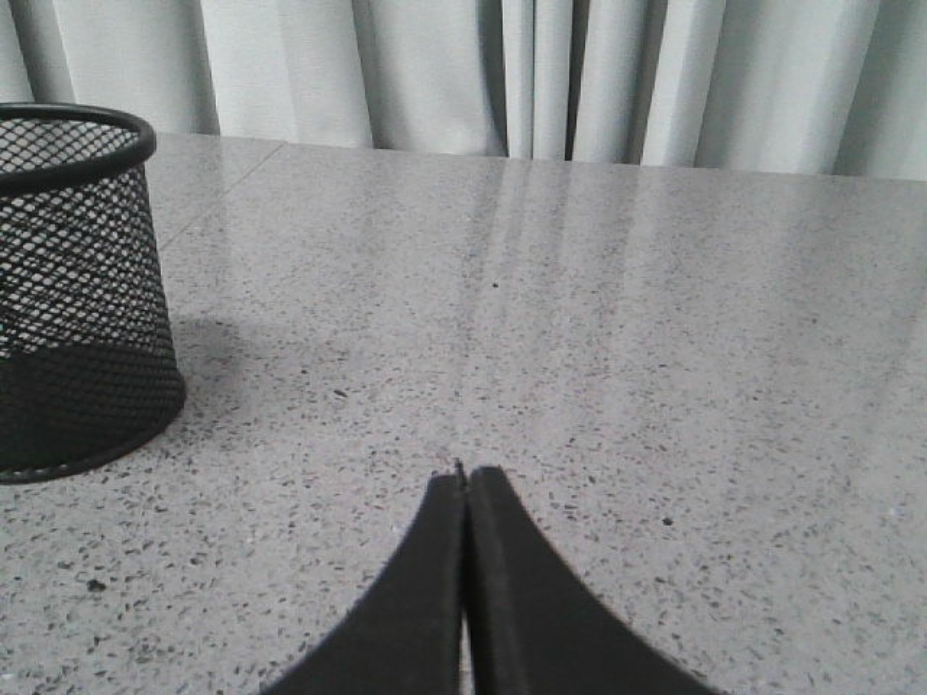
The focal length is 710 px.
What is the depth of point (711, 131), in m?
0.611
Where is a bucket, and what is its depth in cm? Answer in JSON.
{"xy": [73, 288], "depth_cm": 20.3}
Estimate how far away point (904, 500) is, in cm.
23.2
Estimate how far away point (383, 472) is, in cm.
23.2
